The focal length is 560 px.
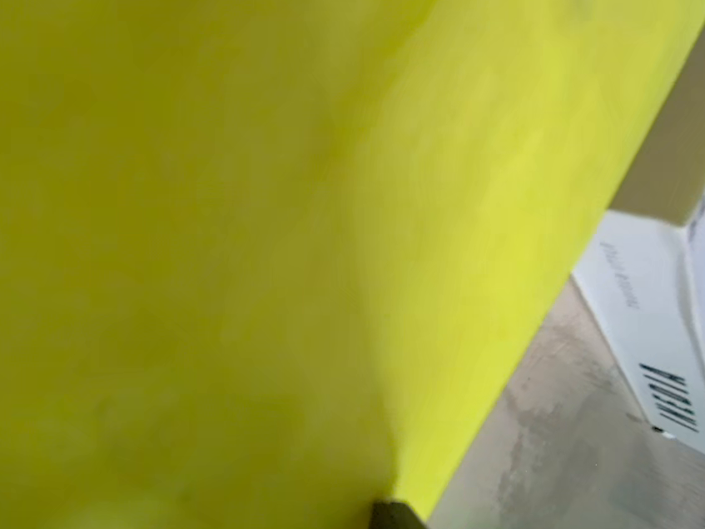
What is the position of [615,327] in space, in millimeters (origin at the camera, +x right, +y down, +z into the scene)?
(95, 21, 241)

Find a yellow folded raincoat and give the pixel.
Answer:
(57, 74)

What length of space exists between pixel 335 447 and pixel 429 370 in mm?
22

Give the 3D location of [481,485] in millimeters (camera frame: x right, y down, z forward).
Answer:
(39, 67, 202)

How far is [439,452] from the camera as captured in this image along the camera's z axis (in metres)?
0.117

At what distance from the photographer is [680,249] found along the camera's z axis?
173mm

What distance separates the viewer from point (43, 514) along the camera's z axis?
6.3 centimetres

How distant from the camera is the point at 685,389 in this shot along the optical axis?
0.900ft

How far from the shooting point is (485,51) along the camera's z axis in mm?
87

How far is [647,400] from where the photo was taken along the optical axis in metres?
0.307

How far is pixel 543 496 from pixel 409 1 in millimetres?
224

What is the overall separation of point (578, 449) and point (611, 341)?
0.153ft

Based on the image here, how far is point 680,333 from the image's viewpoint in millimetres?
225

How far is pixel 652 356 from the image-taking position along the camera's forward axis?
25.5 centimetres
